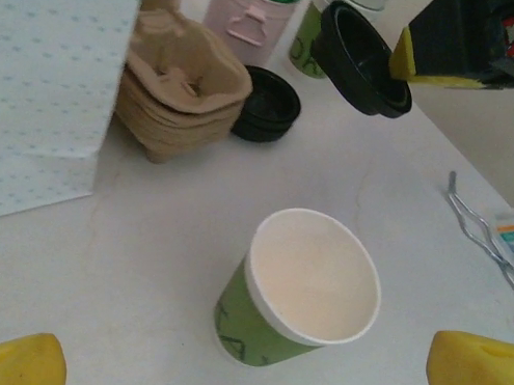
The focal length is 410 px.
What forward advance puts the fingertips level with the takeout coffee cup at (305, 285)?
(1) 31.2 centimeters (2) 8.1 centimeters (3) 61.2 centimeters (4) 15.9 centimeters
(4)
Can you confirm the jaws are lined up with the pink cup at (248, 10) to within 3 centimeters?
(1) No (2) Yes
(1)
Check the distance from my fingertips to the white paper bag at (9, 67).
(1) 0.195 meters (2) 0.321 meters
(1)
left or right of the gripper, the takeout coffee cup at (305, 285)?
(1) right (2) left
(1)
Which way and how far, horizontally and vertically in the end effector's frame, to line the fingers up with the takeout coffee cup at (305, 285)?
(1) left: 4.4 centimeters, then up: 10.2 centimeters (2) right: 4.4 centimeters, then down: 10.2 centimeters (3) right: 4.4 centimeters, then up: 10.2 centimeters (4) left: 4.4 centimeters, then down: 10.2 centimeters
(2)
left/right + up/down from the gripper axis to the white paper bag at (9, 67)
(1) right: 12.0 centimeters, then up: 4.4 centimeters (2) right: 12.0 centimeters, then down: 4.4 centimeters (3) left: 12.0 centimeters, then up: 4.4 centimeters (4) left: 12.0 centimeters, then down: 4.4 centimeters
(3)
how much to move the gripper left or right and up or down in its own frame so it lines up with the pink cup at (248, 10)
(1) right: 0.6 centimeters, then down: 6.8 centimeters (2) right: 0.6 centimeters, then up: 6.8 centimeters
(2)
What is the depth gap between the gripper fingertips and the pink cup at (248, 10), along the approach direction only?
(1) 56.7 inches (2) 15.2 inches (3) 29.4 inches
(2)
